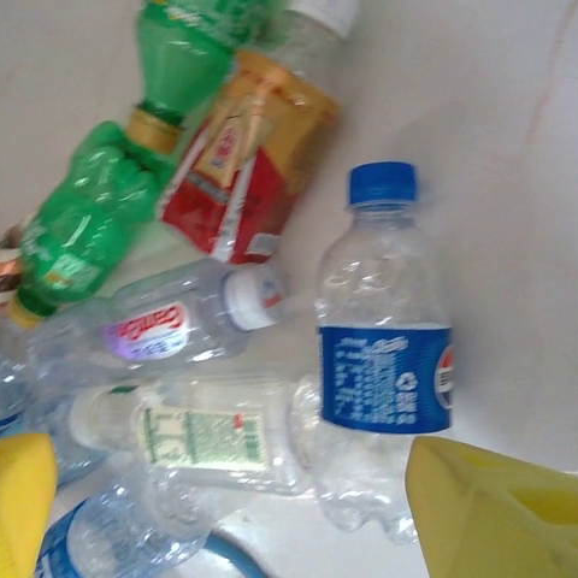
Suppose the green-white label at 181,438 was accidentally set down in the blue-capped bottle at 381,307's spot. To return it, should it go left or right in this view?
left
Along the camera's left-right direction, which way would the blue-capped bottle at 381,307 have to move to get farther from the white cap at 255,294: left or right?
right
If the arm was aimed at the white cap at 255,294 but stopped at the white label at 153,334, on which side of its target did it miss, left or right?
left
